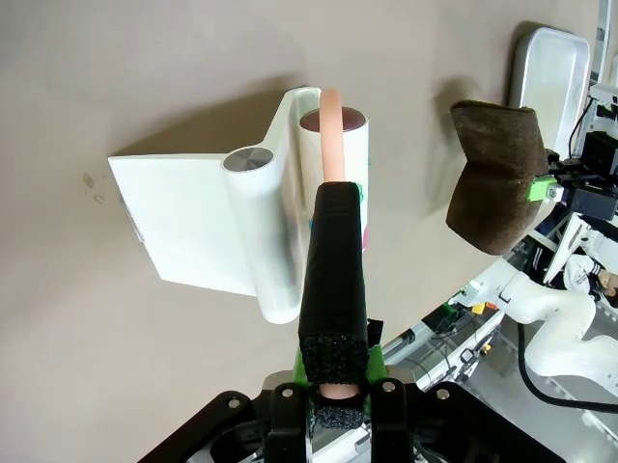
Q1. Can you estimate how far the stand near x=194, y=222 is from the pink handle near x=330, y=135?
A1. Around 9.1 cm.

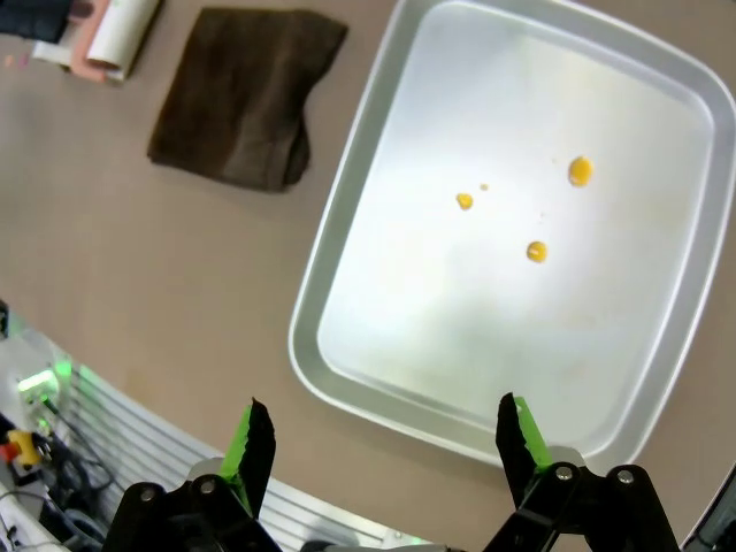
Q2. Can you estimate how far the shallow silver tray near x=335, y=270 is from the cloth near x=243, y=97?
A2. Around 16.9 cm.

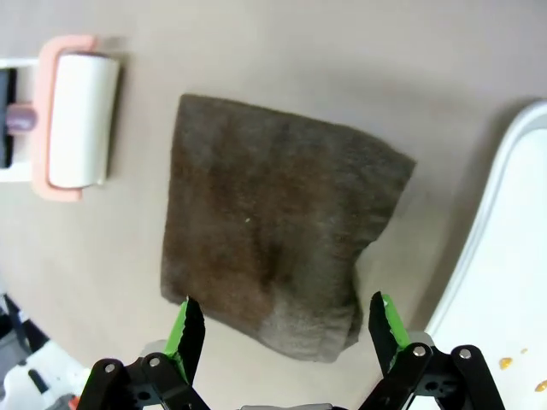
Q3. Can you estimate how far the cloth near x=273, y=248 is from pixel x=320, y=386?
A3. Around 13.5 cm.

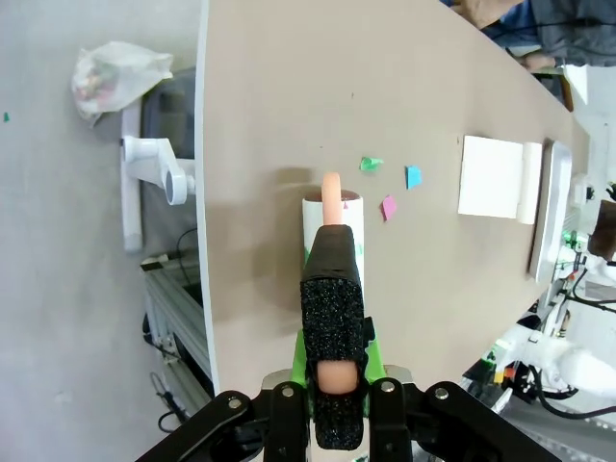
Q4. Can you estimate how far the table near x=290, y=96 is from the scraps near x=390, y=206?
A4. Around 15.2 cm.

